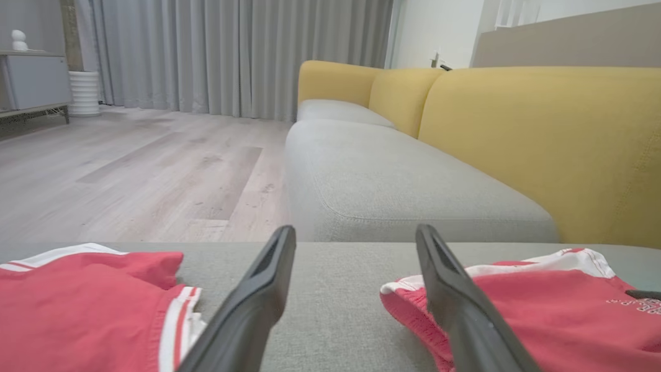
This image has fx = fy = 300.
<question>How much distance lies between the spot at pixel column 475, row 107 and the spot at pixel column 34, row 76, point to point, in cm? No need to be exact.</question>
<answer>263 cm</answer>
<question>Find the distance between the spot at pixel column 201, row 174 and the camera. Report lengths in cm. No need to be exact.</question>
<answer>165 cm</answer>
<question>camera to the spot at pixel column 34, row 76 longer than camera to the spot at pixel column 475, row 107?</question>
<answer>Yes</answer>
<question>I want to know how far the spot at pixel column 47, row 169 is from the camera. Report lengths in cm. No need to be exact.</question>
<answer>149 cm</answer>
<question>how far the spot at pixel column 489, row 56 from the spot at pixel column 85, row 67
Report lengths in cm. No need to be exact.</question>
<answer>338 cm</answer>
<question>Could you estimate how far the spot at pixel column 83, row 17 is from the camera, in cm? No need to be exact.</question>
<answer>304 cm</answer>
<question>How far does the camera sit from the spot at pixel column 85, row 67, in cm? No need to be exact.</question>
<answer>294 cm</answer>
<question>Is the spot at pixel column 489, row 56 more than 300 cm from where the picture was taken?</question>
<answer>No</answer>
